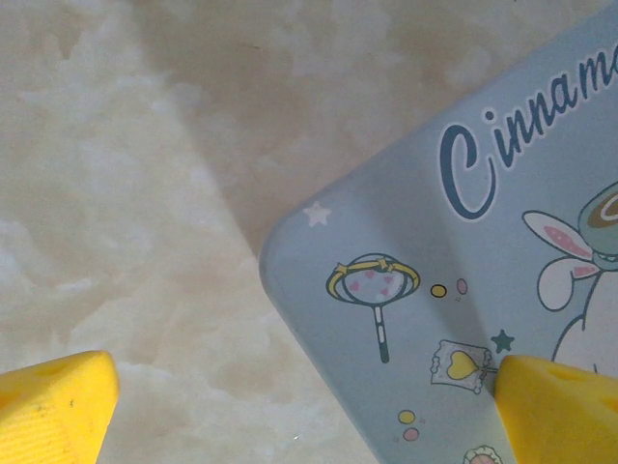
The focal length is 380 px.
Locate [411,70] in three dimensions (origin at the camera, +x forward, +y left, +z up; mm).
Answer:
(173, -50, 76)

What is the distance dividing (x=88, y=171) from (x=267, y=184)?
0.238 ft

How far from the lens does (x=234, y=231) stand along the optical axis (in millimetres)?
159

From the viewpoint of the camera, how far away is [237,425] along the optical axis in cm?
15.6

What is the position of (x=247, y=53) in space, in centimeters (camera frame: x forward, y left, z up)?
(16.3, 2.4, 7.8)

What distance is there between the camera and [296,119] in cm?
16.5

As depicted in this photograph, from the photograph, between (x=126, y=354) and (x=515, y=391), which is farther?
(x=126, y=354)

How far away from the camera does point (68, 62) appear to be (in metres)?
0.15

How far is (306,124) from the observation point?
0.17 meters

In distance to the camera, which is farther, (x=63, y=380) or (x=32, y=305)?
(x=32, y=305)

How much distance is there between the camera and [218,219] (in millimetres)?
158

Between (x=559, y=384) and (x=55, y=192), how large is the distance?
175 millimetres

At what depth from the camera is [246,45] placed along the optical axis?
163 millimetres

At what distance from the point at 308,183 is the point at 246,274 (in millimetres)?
47

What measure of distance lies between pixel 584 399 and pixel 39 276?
175 mm

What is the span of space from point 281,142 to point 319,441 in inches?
5.04

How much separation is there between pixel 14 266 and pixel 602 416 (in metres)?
0.18

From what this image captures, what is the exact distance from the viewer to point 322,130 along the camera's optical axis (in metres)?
0.17

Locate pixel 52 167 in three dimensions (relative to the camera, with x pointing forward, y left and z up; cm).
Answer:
(15.0, 10.0, 2.7)

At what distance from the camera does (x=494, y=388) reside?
0.333 ft

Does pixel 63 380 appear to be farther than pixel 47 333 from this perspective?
No
